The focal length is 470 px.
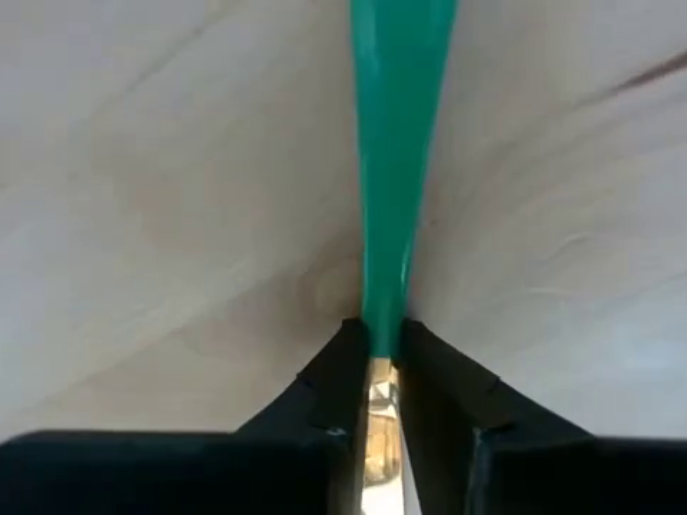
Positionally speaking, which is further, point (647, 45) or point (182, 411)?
point (182, 411)

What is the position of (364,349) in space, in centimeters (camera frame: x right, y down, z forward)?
(0.4, 1.8, 8.9)

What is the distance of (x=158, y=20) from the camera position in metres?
0.083

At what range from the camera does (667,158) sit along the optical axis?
0.094m

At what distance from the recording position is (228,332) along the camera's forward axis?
0.113 m

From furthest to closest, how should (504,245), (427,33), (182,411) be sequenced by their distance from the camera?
(182,411), (504,245), (427,33)

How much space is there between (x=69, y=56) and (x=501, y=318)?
107 millimetres

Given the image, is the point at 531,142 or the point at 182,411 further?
the point at 182,411

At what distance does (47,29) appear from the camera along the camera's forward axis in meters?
0.084

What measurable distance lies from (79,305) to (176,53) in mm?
64

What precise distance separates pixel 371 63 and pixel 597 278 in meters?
0.069

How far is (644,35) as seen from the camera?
8.5 cm

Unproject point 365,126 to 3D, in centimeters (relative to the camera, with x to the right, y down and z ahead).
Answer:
(0.4, -2.4, 8.7)

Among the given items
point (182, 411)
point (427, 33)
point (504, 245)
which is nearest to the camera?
point (427, 33)

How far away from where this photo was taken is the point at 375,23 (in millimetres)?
81

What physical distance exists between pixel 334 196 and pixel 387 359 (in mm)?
40

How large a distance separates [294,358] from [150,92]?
6.8 cm

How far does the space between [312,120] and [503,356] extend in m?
0.073

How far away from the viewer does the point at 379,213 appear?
9.3 cm

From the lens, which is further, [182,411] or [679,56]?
[182,411]

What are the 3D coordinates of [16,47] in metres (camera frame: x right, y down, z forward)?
(-0.062, -0.040, 0.085)

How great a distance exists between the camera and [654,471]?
34 mm

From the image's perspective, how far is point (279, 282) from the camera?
107mm
